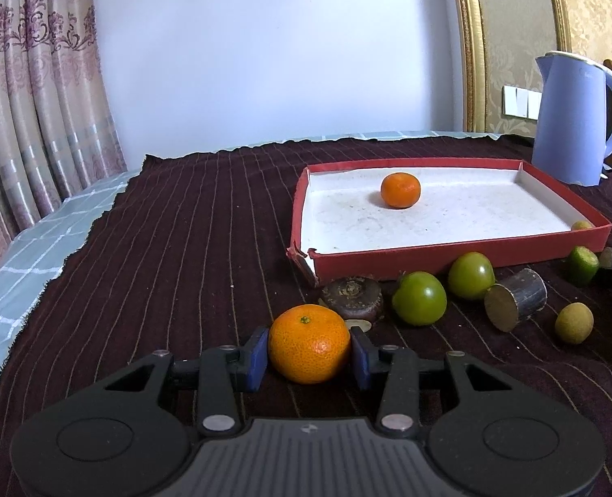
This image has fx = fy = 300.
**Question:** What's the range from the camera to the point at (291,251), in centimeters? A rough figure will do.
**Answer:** Approx. 21 centimeters.

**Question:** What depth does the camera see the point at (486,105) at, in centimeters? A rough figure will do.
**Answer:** Approx. 69 centimeters.

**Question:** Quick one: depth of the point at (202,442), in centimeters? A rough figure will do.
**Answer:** Approx. 5 centimeters.

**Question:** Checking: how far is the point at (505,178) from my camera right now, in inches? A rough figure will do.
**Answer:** Approx. 14 inches.

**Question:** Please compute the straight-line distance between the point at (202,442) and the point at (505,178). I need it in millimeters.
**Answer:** Approx. 450 millimeters.

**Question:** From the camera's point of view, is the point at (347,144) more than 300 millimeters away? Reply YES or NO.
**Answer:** YES.

